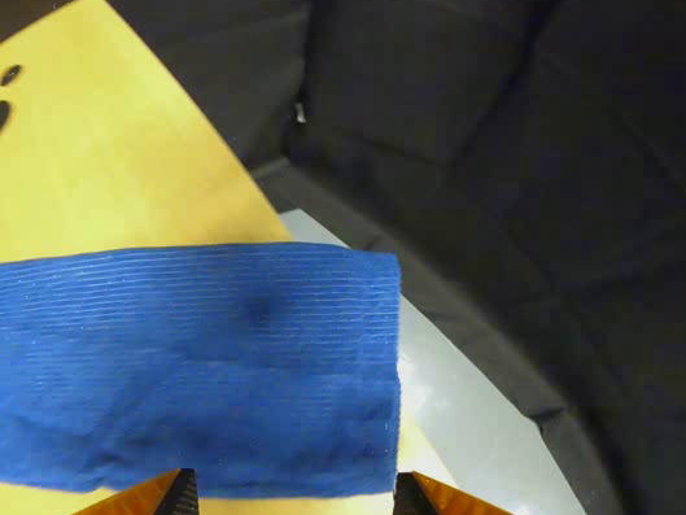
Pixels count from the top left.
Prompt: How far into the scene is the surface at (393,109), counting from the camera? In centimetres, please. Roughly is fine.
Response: roughly 66 cm

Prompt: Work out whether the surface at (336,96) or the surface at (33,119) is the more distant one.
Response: the surface at (336,96)

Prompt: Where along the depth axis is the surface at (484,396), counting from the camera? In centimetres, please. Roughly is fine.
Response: roughly 78 cm

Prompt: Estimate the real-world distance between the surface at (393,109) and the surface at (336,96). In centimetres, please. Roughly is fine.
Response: roughly 12 cm

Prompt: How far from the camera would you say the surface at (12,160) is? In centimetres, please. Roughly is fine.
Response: roughly 18 cm

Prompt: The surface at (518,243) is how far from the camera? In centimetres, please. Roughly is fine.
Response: roughly 64 cm

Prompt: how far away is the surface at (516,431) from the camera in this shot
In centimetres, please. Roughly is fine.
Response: roughly 77 cm

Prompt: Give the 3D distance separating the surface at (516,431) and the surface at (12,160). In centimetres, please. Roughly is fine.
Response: roughly 95 cm

